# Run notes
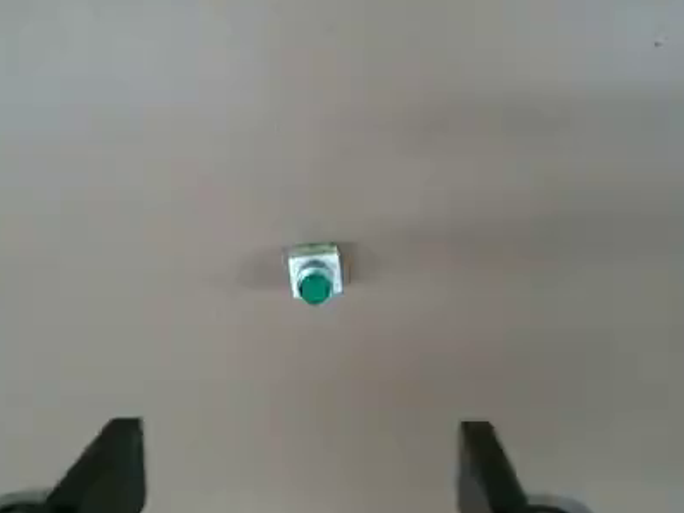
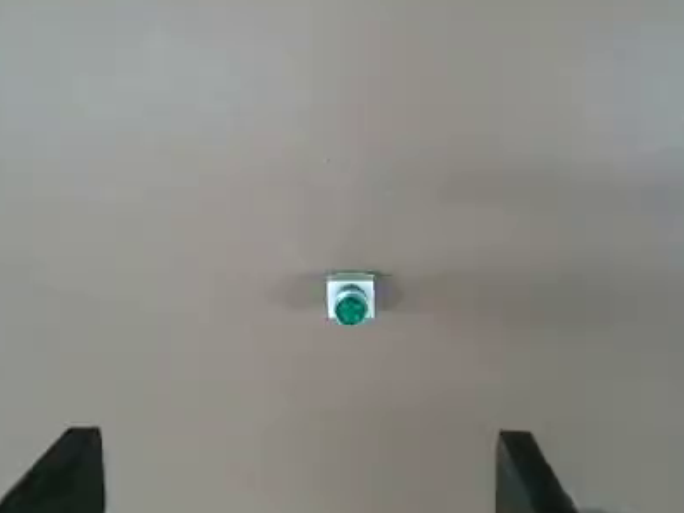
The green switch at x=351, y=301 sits 37 centimetres from the gripper's fingertips.
